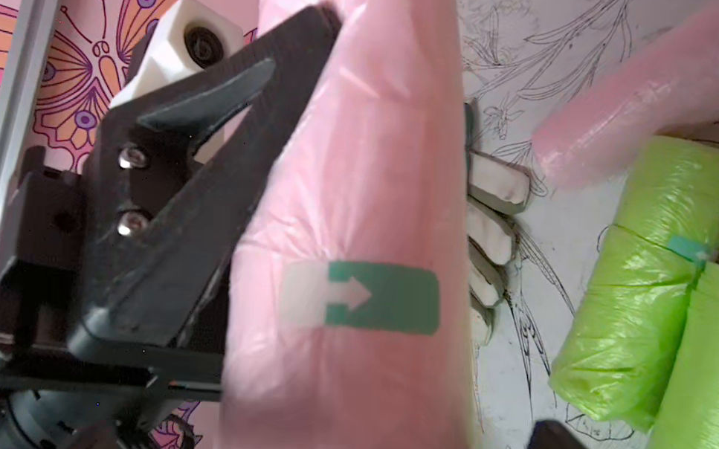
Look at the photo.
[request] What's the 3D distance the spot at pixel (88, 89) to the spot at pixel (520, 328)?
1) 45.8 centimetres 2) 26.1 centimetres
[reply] 1
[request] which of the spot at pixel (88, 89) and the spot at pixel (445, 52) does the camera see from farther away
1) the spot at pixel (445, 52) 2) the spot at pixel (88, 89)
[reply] 2
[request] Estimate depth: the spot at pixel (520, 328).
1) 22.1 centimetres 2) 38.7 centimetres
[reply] 2
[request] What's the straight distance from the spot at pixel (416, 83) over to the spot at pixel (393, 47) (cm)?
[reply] 0.8 centimetres.
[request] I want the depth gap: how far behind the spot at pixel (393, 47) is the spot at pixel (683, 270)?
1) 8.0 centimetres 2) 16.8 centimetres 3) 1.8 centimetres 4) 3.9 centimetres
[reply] 2
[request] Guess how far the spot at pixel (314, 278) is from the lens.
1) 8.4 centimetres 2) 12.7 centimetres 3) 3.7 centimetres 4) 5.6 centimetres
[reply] 1
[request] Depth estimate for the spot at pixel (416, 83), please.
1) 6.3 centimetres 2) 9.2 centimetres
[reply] 2
